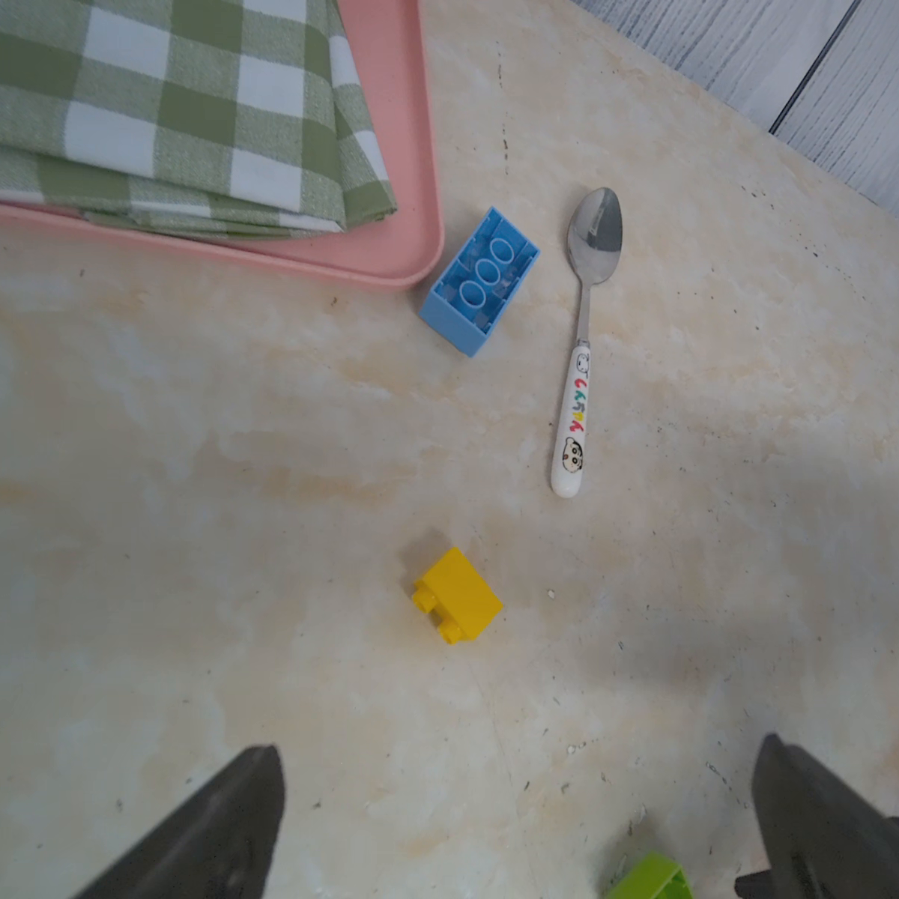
the yellow brick width estimate - 32 mm
depth at the yellow brick - 203 mm
